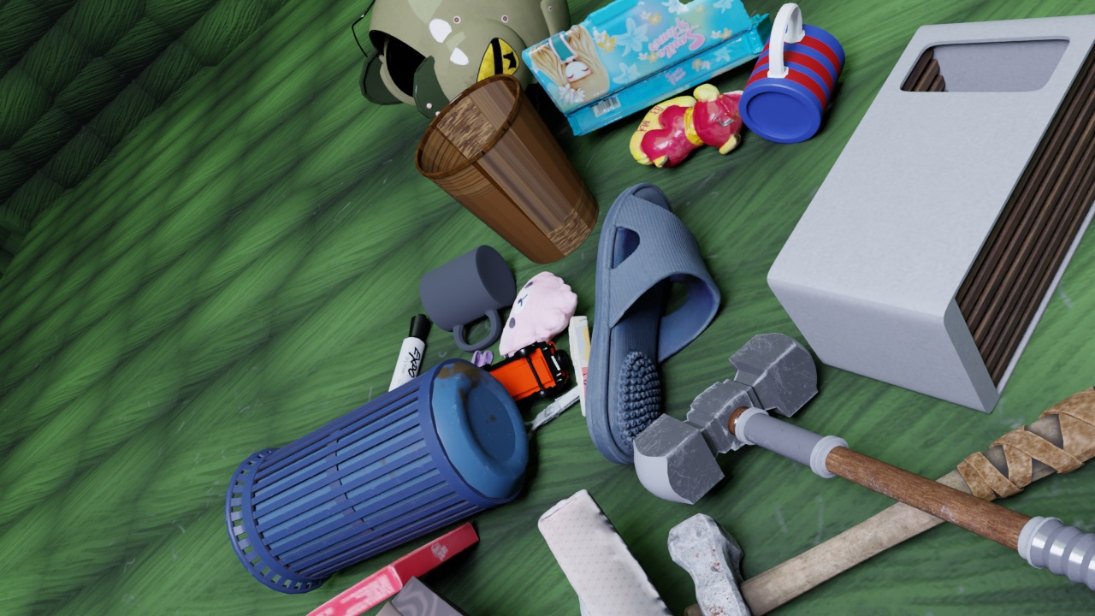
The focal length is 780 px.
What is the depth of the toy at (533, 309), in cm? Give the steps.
Opposite edges: (553, 273), (506, 357)
Real span ≈ 9.3 cm
Apparent span = √((553 - 506)² + (357 - 273)²) = 96 px
Depth = focal length × real span / apparent span = 780 × 9.3 / 96 = 75.6 cm
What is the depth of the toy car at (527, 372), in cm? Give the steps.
Opposite edges: (504, 387), (569, 357)
Real span ≈ 6.7 cm
Apparent span = √((569 - 504)² + (387 - 357)²) = 72 px
Depth = focal length × real span / apparent span = 780 × 6.7 / 72 = 72.6 cm
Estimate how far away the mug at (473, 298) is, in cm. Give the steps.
Opposite edges: (426, 315), (512, 271)
Real span ≈ 10.4 cm
Apparent span = √((512 - 426)² + (315 - 271)²) = 97 px
Depth = focal length × real span / apparent span = 780 × 10.4 / 97 = 83.6 cm
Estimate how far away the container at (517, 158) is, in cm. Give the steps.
Opposite edges: (441, 110), (592, 229)
Real span ≈ 20.2 cm
Apparent span = √((592 - 441)² + (229 - 110)²) = 192 px
Depth = focal length × real span / apparent span = 780 × 20.2 / 192 = 82.1 cm
